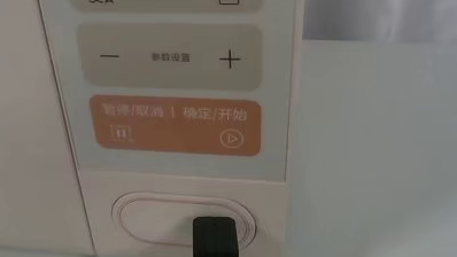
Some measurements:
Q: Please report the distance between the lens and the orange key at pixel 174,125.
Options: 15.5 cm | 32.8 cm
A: 15.5 cm
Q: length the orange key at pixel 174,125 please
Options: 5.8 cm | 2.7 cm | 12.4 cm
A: 5.8 cm
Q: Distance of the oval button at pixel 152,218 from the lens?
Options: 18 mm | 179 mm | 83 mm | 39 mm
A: 179 mm
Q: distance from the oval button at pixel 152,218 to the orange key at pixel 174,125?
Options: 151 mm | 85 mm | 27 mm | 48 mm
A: 48 mm
